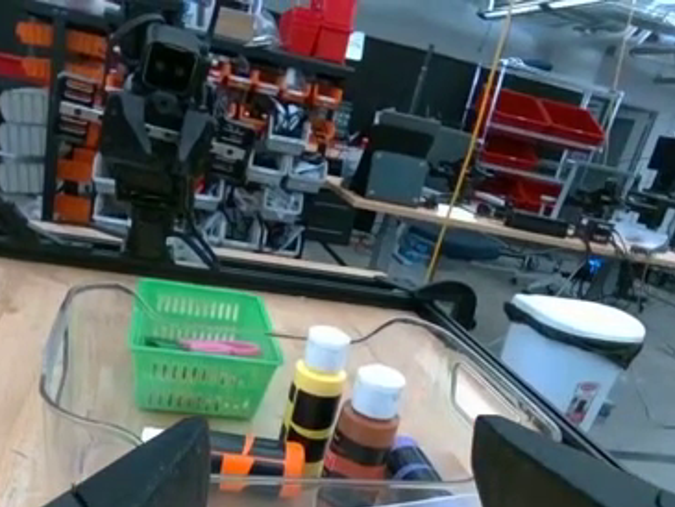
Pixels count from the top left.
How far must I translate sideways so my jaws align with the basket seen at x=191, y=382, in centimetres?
left: 7.7
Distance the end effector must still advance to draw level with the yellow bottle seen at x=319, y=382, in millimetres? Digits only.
245
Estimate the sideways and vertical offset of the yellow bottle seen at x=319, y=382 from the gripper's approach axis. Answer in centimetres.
right: 1.2, down: 10.3
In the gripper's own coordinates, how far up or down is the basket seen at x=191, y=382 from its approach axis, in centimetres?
down: 13.0
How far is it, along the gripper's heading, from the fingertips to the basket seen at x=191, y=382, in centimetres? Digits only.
30.0
